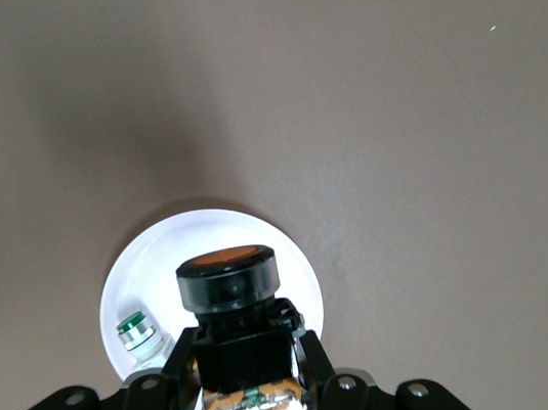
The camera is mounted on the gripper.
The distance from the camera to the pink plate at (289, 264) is 338 millimeters.
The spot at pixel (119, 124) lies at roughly 324 millimeters from the camera.
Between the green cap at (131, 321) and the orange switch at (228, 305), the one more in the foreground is the orange switch.
